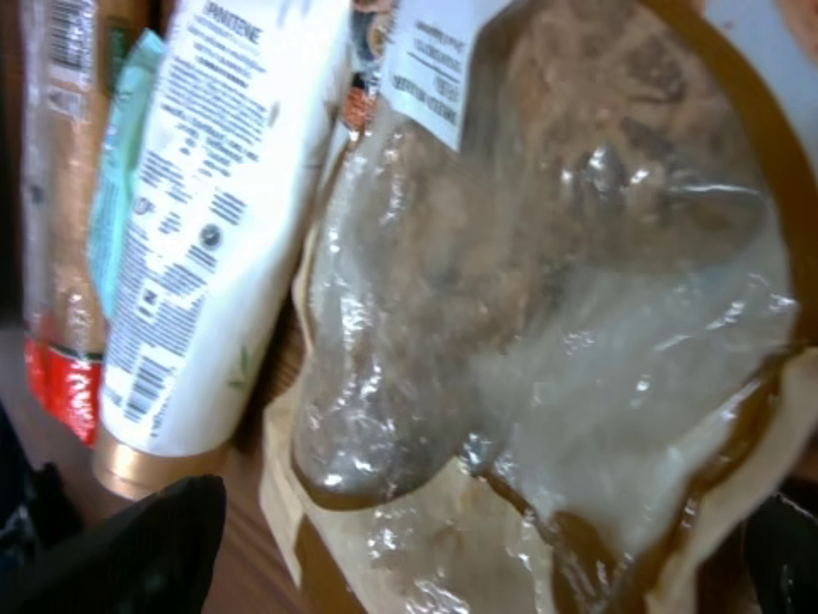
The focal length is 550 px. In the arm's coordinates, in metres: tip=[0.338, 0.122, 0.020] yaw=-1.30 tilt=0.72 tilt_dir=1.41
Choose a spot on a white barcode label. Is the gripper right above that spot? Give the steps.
White barcode label: at (62, 34)
Where the gripper would land: (579, 446)
Error right in the image ≈ -0.239 m
Error up in the image ≈ 0.127 m
Image right, in the arm's axes = (cos(yaw), sin(yaw)) = (cos(-1.30), sin(-1.30)) = (0.267, -0.964)
Image up, in the arm's axes = (-sin(yaw), cos(yaw)) = (0.964, 0.267)
Move = error right × image right + error up × image up = -0.239 × (0.267, -0.964) + 0.127 × (0.964, 0.267) = (0.059, 0.264) m
Goal = tip + move = (0.338, 0.122) + (0.059, 0.264) = (0.397, 0.386) m
Distance to move = √(0.059² + 0.264²) = 0.271 m
Lined up (within 0.02 m)? 0.271 ≥ 0.02, so no
